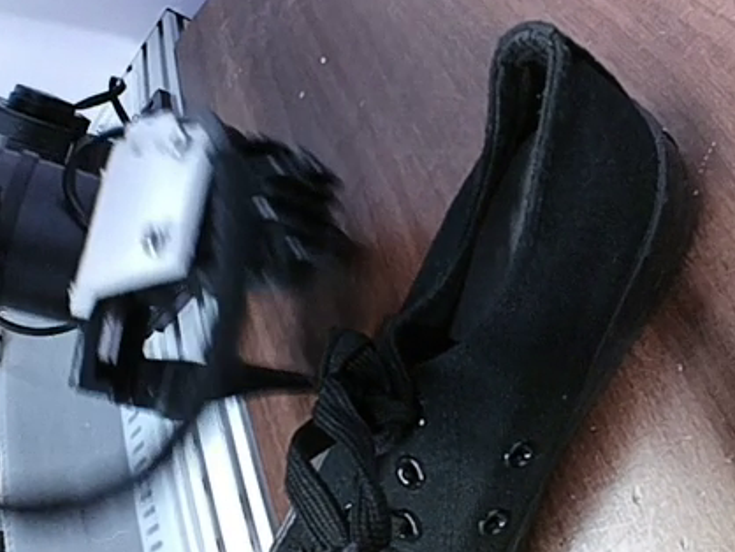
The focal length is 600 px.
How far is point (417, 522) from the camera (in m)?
0.145
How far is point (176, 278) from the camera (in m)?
0.136
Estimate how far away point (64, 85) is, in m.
0.561
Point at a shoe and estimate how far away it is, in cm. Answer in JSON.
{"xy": [443, 422], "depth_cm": 14.1}
